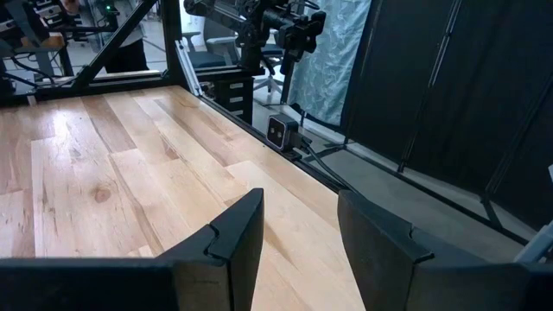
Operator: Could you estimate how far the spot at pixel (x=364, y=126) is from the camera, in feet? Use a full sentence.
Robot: The z-distance from the camera to the spot at pixel (x=364, y=126) is 8.3 feet.
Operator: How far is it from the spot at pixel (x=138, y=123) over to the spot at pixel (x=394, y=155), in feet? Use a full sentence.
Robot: The real-world distance between the spot at pixel (x=138, y=123) and the spot at pixel (x=394, y=155) is approximately 7.3 feet.
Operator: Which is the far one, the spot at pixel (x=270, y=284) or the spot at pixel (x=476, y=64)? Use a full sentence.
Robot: Of the spot at pixel (x=270, y=284) and the spot at pixel (x=476, y=64), the one with the larger depth is the spot at pixel (x=476, y=64).
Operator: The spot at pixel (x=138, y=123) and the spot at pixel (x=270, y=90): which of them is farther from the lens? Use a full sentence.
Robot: Of the spot at pixel (x=138, y=123) and the spot at pixel (x=270, y=90), the camera is farther from the spot at pixel (x=270, y=90).
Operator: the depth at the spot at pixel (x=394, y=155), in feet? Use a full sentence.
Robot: The camera sees the spot at pixel (x=394, y=155) at a depth of 7.7 feet.
